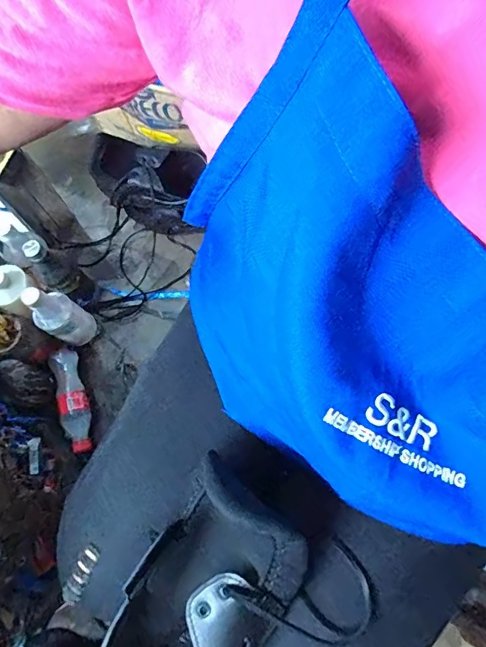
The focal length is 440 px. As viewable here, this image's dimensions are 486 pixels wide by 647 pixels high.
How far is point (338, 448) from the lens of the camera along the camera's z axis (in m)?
0.21

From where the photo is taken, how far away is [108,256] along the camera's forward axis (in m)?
0.90

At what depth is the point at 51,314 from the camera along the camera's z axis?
28.36 inches

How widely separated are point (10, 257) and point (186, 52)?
0.74 metres

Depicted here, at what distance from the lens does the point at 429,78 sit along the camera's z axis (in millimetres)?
163

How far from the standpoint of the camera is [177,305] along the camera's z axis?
2.776 feet

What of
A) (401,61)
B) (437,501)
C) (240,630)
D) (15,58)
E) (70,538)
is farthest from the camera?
(70,538)

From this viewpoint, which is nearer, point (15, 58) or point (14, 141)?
point (15, 58)

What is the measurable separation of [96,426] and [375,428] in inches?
27.05

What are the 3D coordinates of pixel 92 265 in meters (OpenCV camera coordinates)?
(-0.309, -0.119, 0.896)

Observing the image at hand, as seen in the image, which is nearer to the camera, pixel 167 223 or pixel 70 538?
pixel 70 538

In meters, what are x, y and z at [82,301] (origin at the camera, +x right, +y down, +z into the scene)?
(-0.318, -0.044, 0.868)

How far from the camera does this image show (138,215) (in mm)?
843

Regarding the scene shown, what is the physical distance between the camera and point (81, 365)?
0.83m

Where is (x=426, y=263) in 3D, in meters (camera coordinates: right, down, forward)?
(0.077, -0.025, 0.184)

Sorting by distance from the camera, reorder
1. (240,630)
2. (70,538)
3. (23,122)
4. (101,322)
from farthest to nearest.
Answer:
1. (101,322)
2. (70,538)
3. (240,630)
4. (23,122)

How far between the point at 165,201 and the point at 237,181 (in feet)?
2.04

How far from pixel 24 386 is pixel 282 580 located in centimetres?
56.1

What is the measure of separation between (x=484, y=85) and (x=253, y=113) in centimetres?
8.5

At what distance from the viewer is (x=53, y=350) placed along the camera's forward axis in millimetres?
814

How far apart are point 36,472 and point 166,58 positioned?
2.386 ft

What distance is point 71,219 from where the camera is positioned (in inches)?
36.71

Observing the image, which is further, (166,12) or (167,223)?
(167,223)
